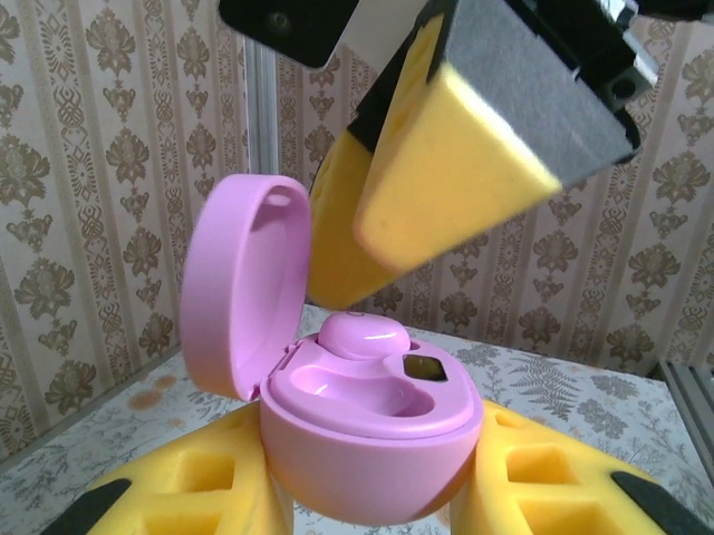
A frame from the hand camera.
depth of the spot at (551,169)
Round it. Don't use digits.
Three inches.
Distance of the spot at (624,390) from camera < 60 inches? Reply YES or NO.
YES.
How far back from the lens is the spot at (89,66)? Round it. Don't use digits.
Twenty inches.
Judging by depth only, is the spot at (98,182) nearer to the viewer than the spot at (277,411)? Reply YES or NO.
NO.
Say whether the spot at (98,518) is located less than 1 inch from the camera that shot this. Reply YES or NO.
NO.
